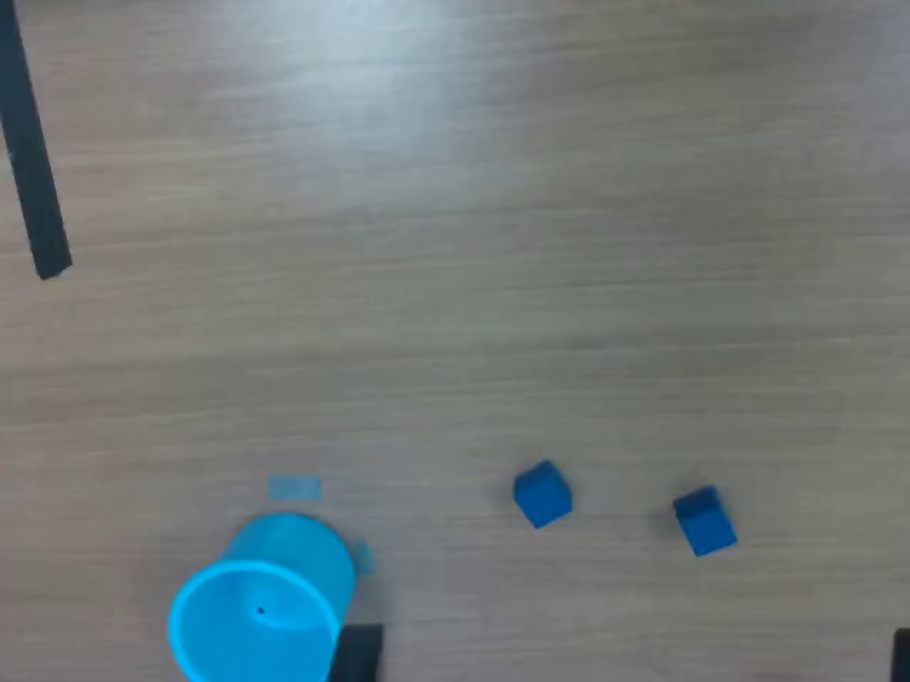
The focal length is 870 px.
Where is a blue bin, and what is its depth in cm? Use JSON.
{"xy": [260, 617], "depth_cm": 56.1}
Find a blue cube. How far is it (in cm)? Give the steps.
Position in the image: (542, 490)
Endpoints: (529, 471), (556, 519)
Span in pixels = √((556 − 529)² + (519 − 471)²) = 55 px
Actual span ≈ 3.2 cm
Depth = focal length × actual span / span in pixels = 870 × 3.2 / 55 = 50.6 cm
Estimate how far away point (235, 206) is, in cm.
49.1
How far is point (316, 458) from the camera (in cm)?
53.3
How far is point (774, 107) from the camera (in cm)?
44.8
